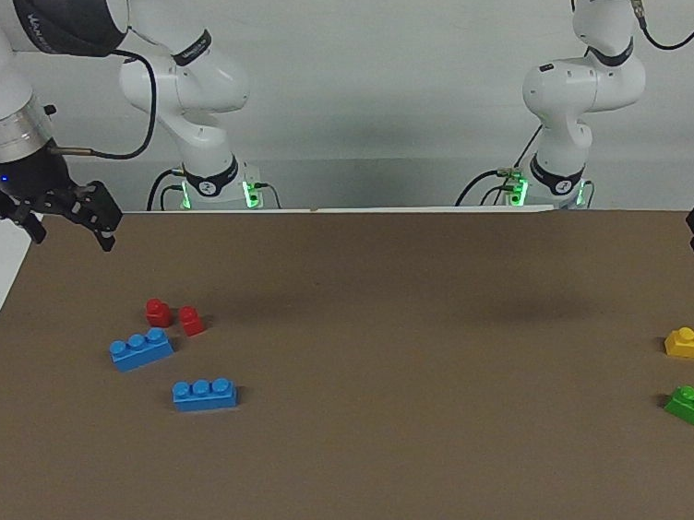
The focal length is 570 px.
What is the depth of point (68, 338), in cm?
104.0
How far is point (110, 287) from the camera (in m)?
1.108
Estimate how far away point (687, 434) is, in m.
0.946
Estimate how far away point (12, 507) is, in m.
0.860
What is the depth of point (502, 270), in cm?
115.4
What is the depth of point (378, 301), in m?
1.103
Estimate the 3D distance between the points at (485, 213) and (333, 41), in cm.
72.2
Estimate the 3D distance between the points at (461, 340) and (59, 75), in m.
1.419
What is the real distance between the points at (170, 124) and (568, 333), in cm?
90.0
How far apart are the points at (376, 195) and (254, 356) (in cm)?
116.5
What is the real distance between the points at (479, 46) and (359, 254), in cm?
83.8
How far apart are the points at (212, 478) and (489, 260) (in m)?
0.672
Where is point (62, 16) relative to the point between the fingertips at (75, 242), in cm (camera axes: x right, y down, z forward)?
10.3, -18.2, -20.6
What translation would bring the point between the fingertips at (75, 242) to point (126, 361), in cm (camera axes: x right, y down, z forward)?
-5.1, 17.4, 25.3
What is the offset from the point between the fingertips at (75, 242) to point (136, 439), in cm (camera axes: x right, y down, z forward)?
-0.7, 29.6, 19.1
